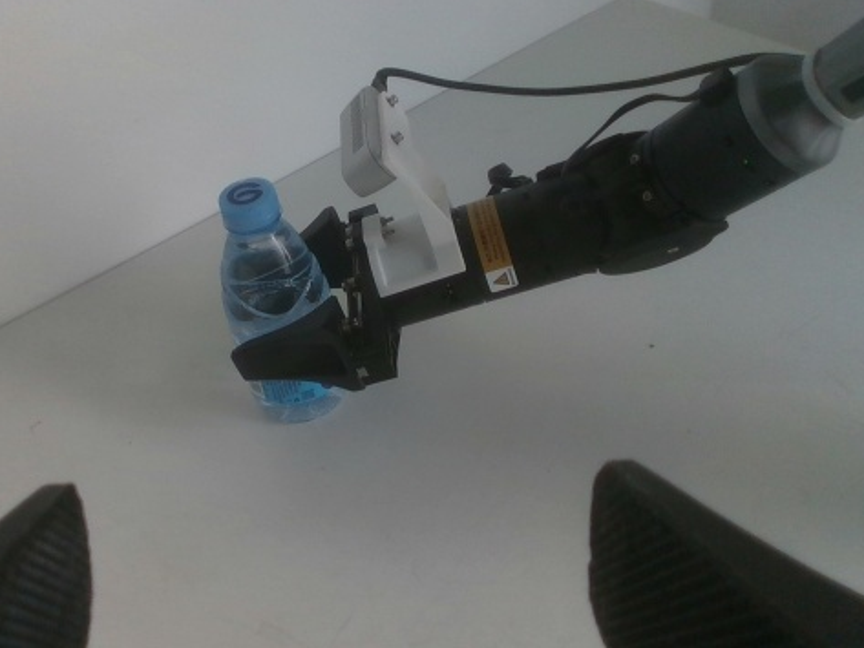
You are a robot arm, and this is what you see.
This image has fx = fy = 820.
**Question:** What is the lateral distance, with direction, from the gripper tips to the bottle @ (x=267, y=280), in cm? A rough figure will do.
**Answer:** 3 left

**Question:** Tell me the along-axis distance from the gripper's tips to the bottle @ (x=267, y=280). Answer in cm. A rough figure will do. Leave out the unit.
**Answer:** 32

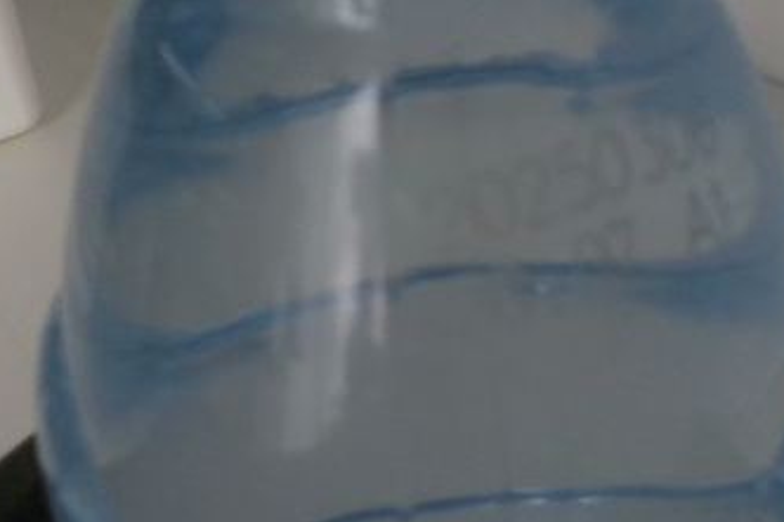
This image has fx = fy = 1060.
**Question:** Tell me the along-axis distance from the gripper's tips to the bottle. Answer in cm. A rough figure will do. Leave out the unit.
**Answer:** 16

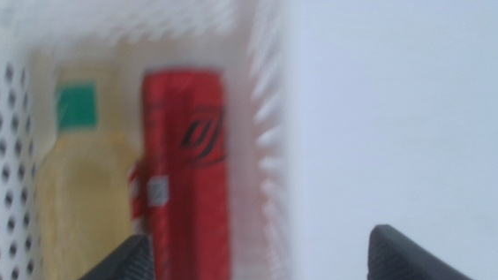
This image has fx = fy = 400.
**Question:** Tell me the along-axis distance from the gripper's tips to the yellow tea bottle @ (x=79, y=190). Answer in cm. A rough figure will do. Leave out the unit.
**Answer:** 10

